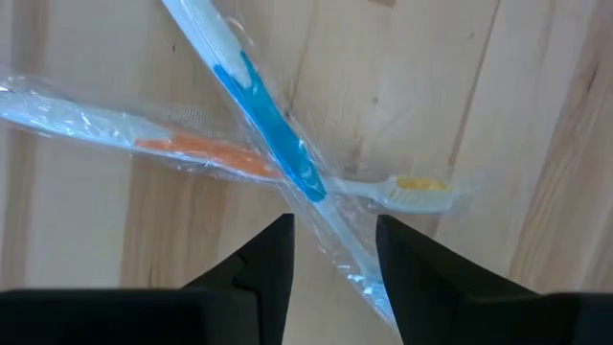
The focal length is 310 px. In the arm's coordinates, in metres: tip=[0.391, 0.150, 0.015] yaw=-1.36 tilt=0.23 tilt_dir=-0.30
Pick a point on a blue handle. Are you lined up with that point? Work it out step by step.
Blue handle: pixel (252, 97)
Where the gripper would land: (325, 209)
Error right in the picture ≈ -0.028 m
Error up in the picture ≈ 0.044 m
Picture right, in the arm's axes = (cos(yaw), sin(yaw)) = (cos(-1.36), sin(-1.36)) = (0.209, -0.978)
Picture up, in the arm's axes = (-sin(yaw), cos(yaw)) = (0.978, 0.209)
Move = error right × picture right + error up × picture up = -0.028 × (0.209, -0.978) + 0.044 × (0.978, 0.209) = (0.037, 0.037) m
Target = tip + move = (0.391, 0.150) + (0.037, 0.037) = (0.428, 0.187) m
Length of the move = √(0.037² + 0.037²) = 0.052 m
Lined up (within 0.02 m)? 0.052 ≥ 0.02, so no
